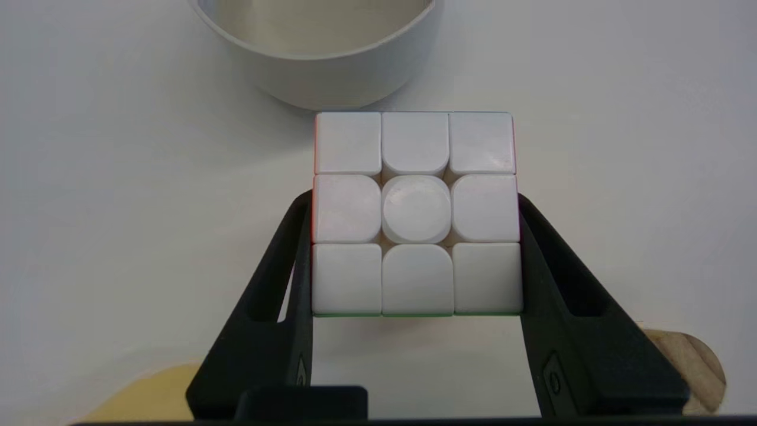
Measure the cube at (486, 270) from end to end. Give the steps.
Real size ≈ 2.0 cm
Edges: (486, 243), (488, 314)
Size in the image = √((488 − 486)² + (314 − 243)²) = 71 px
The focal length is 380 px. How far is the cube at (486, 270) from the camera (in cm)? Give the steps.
Distance = focal length × real size / size in the image = 380 × 2.0 / 71 = 10.7 cm
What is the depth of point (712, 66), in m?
0.20
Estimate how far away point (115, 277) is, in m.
0.18
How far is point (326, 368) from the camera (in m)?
0.17
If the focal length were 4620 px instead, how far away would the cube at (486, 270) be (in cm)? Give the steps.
Distance = focal length × real size / size in the image = 4620 × 2.0 / 71 = 130.1 cm
